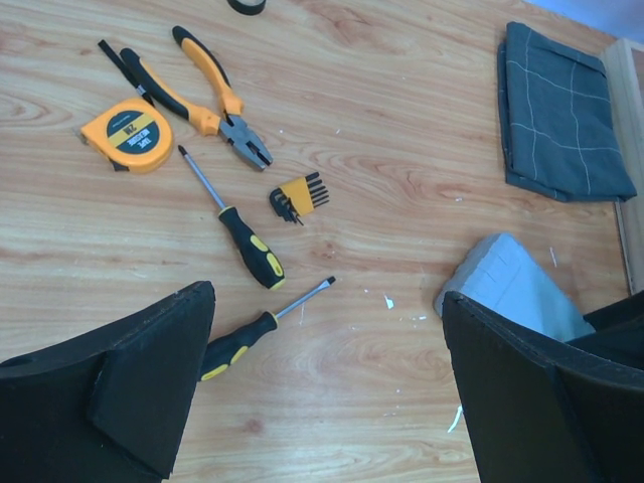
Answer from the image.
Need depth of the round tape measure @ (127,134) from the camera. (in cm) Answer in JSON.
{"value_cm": 33}

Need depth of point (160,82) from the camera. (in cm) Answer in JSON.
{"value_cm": 35}

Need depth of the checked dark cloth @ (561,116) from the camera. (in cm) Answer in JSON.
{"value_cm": 55}

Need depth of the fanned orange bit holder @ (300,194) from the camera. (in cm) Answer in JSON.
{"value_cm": 39}

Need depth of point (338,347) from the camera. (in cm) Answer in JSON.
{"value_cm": 37}

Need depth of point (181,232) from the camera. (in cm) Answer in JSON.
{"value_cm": 35}

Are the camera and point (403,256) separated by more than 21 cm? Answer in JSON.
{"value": true}

